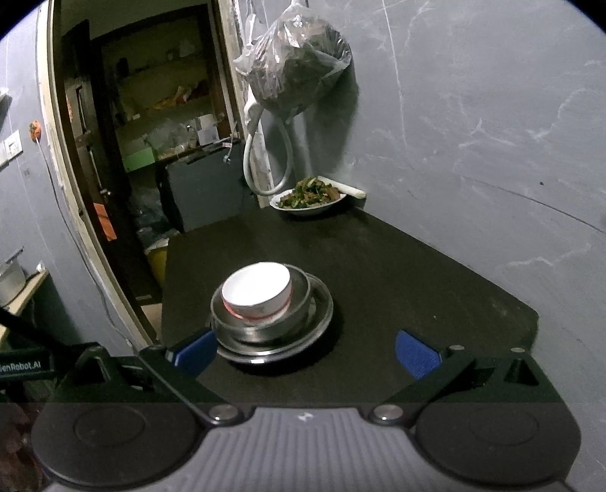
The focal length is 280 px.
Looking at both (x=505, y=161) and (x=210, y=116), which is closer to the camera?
(x=505, y=161)

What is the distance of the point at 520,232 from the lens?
284 mm

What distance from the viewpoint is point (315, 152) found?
0.778 meters

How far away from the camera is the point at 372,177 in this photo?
56.6cm

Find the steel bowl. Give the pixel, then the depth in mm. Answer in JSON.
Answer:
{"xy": [261, 329], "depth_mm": 285}

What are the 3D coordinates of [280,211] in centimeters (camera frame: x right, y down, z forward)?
(-6.9, -13.7, 71.9)

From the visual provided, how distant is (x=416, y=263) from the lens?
1.406 feet

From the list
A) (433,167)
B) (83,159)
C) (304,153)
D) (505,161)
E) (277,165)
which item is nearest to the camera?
(505,161)

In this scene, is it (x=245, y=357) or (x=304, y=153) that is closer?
(x=245, y=357)

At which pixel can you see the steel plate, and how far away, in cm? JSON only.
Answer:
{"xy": [322, 318], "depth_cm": 31.4}

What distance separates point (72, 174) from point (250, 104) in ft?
2.276

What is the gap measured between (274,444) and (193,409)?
2.2 cm

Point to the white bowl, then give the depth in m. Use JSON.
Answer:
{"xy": [257, 291], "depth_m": 0.311}

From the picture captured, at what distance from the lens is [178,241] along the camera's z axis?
2.198ft

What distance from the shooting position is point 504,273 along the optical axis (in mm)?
328

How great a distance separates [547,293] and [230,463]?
39.4cm

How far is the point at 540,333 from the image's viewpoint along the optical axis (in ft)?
0.918

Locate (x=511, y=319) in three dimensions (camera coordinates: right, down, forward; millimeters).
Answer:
(261, 70, 284)

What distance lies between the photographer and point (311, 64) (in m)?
0.445

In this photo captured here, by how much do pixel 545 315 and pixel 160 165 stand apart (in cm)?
215.4
